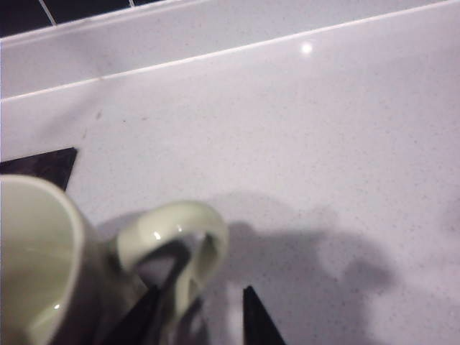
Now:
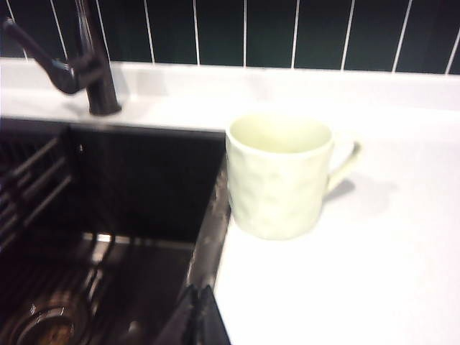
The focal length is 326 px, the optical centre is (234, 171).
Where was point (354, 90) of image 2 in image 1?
[243, 16]
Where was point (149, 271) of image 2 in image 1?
out of view
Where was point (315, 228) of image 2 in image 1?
out of view
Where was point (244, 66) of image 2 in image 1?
[52, 24]
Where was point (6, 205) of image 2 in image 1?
out of view
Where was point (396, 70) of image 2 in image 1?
out of view
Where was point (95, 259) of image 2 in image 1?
out of view
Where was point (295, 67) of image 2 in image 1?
[137, 2]
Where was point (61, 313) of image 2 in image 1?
out of view
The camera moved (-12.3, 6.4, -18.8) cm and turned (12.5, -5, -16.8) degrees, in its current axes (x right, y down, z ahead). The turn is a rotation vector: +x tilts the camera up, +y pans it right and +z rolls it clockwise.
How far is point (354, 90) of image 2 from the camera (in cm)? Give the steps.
In image 1: (243, 16)
Lens distortion: small
Without the rotation = (243, 16) rotated by (-12.5, 5, 16.8) degrees = (302, 106)
Shift in x = 302 - 354 = -52 px
Pixels from centre = 302 - 234 = 68 px
Depth = (focal length · move right - pixels from centre · move ahead) / shift = (326 · (-12.3) - 68 · (-18.8)) / (-52) = (-4009.8 - (-1278.4)) / (-52) = -2731.4 / (-52) = 52.5 cm
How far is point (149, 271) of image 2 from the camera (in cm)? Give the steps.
In image 1: out of view, so can't triangulate
Depth by eye ≈ 48.5 cm
